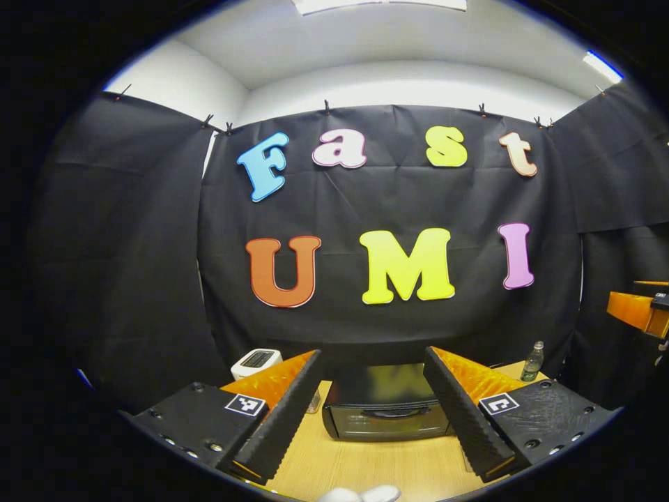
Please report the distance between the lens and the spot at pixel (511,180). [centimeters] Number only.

68.7

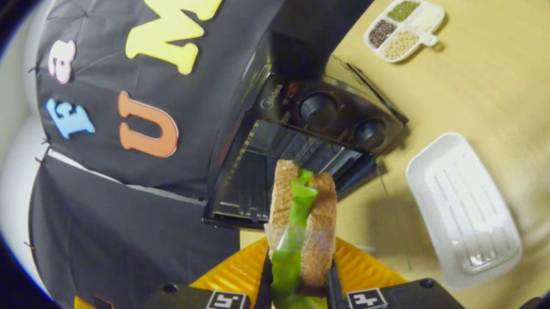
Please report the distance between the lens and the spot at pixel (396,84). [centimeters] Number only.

26.8

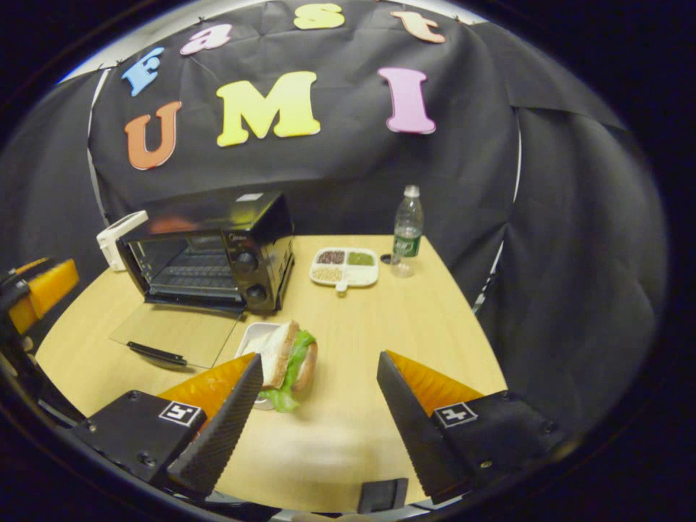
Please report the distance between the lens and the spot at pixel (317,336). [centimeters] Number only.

38.0

